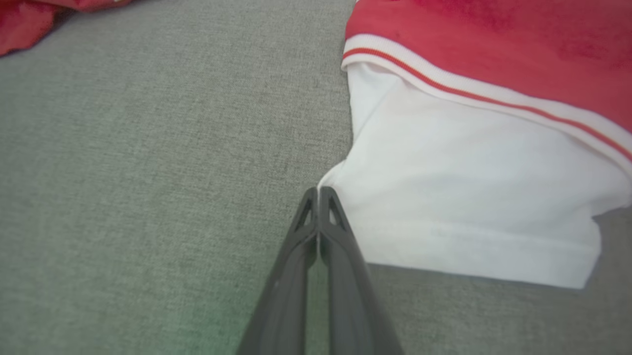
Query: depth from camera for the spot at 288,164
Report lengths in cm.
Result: It's 11.5 cm away.
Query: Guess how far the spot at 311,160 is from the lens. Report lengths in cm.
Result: Its depth is about 11.6 cm.
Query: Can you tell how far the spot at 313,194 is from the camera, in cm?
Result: 9.9 cm, roughly.
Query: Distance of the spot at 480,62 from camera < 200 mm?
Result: yes
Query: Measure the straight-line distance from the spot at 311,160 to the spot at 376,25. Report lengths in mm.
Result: Just about 96 mm.
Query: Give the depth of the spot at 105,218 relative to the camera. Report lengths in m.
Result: About 0.103 m.
